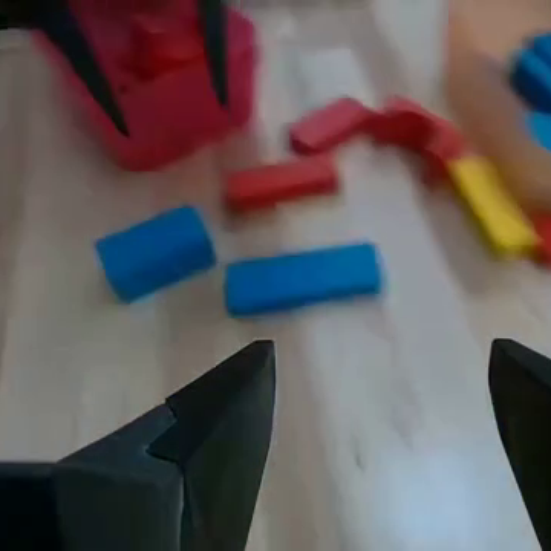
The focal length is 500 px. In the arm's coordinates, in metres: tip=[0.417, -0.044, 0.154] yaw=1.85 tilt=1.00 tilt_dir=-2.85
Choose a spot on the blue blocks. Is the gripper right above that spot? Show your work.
Blue blocks: pixel (303, 276)
Going straight down, the gripper lands at: (360, 511)
Gap right in the image ≈ -0.030 m
Gap up in the image ≈ 0.122 m
Image right, in the arm's axes = (cos(yaw), sin(yaw)) = (cos(1.85), sin(1.85)) = (-0.276, 0.961)
Image up, in the arm's axes = (-sin(yaw), cos(yaw)) = (-0.961, -0.276)
Move = gap right × image right + gap up × image up = -0.030 × (-0.276, 0.961) + 0.122 × (-0.961, -0.276) = (-0.109, -0.063) m
Goal = tip + move = (0.417, -0.044) + (-0.109, -0.063) = (0.308, -0.107) m
Length of the move = √((-0.109)² + (-0.063)²) = 0.126 m
Lined up (within 0.02 m)? 0.126 ≥ 0.02, so no
